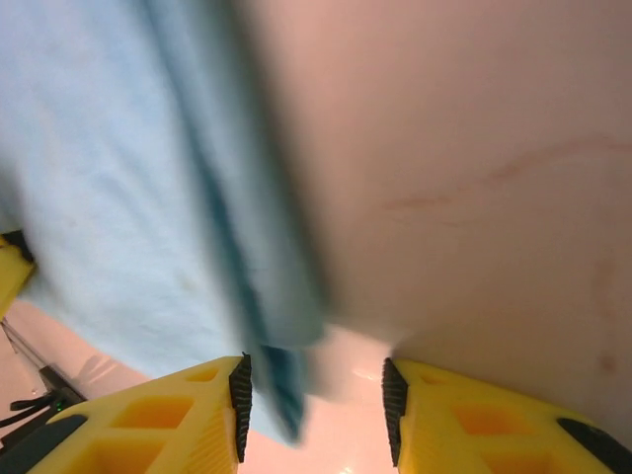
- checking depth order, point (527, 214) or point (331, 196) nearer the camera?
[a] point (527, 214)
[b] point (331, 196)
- a
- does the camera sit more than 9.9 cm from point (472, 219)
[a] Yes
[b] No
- b
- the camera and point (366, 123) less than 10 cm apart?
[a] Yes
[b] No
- a
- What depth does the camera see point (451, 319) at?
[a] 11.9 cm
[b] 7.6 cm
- b
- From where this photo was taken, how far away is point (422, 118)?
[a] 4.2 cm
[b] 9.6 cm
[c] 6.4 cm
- c
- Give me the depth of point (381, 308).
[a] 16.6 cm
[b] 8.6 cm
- b
